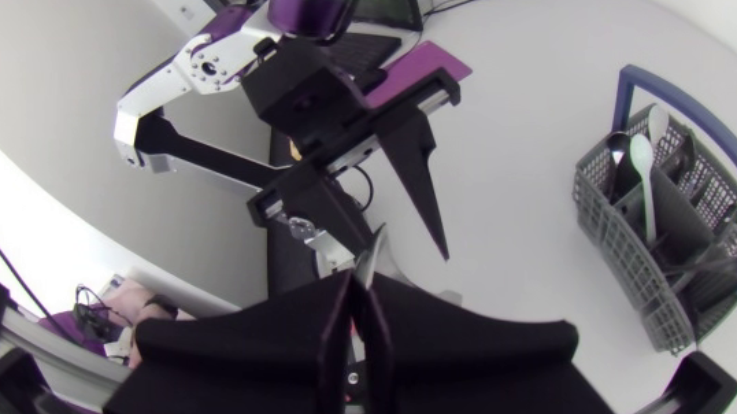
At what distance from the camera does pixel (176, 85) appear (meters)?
0.26 meters
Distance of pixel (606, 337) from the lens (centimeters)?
25 centimeters
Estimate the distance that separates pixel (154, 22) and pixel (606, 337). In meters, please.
2.88 meters
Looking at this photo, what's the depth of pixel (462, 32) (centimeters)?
70 centimeters
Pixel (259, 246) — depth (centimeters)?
181 centimeters
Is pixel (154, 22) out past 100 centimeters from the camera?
yes
